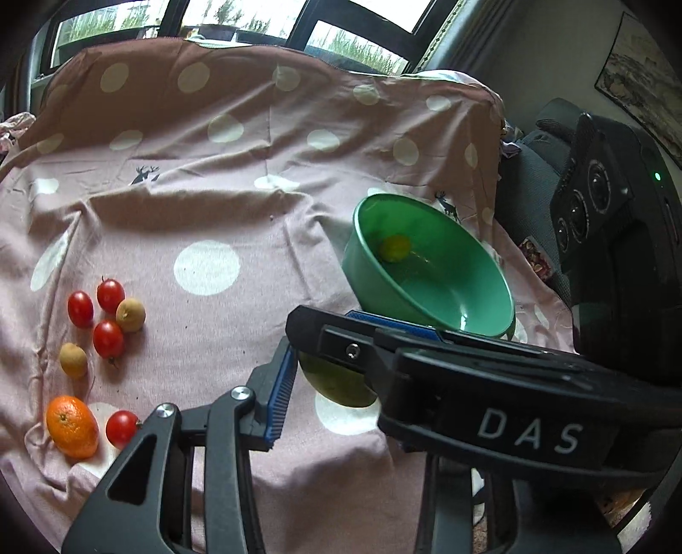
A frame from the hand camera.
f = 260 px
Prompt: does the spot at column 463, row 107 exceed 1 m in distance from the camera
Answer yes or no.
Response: no

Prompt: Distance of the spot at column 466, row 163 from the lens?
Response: 0.551 m

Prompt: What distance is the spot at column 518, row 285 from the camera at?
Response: 0.527 m

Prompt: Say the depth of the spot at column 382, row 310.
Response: 0.207 m

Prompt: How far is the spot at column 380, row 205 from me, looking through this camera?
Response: 0.296 m

